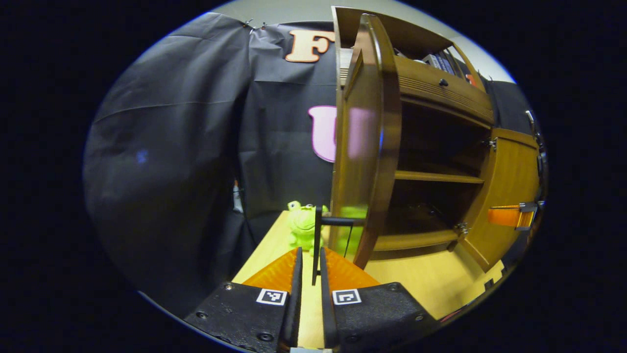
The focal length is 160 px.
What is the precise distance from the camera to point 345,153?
29.1cm

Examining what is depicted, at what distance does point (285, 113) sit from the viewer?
0.622 metres

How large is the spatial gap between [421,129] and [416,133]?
1.19 inches

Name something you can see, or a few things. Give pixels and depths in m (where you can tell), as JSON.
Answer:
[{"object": "light wooden table", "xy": [421, 279]}, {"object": "green plush frog", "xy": [301, 225], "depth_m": 0.473}]

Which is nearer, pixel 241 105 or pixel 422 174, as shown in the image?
pixel 422 174

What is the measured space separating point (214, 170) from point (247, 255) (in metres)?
0.530

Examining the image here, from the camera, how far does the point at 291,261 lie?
0.355ft

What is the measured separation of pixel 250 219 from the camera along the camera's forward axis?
2.178ft

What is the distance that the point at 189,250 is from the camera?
36.5 centimetres

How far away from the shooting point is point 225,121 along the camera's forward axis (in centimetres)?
42.2

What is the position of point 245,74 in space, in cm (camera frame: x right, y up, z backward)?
(-27.3, 47.6, -45.5)

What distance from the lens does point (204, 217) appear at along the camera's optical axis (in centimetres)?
43.5

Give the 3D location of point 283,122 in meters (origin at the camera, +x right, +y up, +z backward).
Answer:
(-0.125, 0.275, -0.632)

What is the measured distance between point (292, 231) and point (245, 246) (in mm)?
356

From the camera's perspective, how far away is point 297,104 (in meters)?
0.622

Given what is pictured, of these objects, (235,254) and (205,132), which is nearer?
(205,132)

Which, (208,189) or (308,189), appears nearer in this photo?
(208,189)

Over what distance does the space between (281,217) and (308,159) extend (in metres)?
0.357
